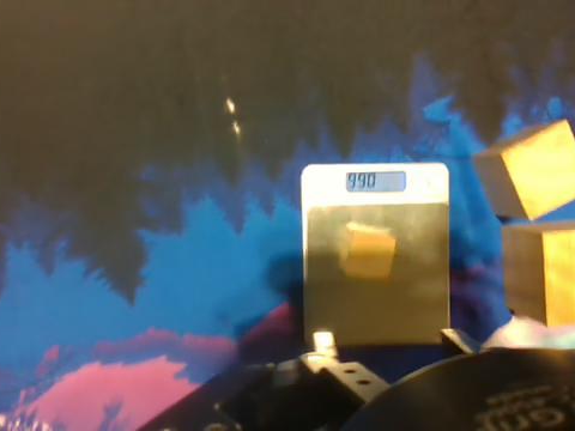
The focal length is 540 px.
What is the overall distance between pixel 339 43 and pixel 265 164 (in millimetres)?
100

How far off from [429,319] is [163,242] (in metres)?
0.197

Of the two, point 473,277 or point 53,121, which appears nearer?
point 53,121

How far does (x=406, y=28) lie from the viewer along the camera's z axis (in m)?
0.386

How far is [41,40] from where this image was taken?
14.44 inches

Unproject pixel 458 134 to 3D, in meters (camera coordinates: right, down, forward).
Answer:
(0.124, -0.059, 0.393)

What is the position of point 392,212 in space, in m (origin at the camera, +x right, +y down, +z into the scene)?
(0.074, -0.002, 0.381)

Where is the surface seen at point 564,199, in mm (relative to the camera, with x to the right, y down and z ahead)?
(179, -10, 349)

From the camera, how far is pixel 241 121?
380mm

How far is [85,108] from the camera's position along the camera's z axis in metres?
0.372

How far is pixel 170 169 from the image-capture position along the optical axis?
37.8 cm

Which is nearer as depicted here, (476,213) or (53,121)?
(53,121)

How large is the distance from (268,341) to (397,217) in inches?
5.04

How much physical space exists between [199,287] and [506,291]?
0.224m

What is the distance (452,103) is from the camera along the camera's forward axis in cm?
39.2

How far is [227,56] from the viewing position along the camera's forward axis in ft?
1.237

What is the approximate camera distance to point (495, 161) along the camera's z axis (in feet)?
1.177

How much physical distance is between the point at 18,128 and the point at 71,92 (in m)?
0.042

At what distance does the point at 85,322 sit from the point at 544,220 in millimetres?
340

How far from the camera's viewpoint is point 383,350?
0.397m
